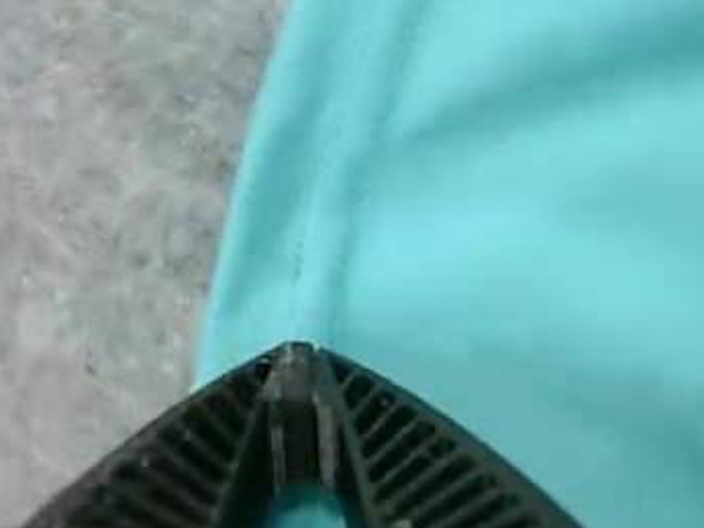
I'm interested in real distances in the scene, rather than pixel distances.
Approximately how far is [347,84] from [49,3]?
0.170 feet

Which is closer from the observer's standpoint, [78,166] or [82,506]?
[82,506]

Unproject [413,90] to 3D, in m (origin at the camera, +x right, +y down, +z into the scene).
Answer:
(0.009, -0.025, 0.135)

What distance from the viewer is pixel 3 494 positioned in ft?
0.48

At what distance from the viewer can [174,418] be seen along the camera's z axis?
111 millimetres

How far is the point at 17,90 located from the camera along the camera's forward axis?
0.15 meters

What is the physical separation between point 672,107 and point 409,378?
54 mm

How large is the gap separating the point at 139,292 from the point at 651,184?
78mm

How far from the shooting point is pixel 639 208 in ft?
0.43

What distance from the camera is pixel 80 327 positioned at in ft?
0.48

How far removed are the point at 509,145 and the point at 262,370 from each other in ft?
0.16

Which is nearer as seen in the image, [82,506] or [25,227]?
[82,506]

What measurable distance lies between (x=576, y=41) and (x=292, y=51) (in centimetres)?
4.1

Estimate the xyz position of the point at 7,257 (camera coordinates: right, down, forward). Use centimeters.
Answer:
(-5.4, -0.1, 14.7)

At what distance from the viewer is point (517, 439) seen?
0.13 metres

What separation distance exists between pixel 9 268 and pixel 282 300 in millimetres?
45

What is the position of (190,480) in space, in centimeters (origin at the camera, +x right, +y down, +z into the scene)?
(-1.7, 2.3, 10.2)

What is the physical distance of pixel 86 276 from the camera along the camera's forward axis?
0.15 meters

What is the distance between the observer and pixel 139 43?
0.481 ft

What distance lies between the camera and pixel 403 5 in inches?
5.32

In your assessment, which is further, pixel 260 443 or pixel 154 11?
pixel 154 11
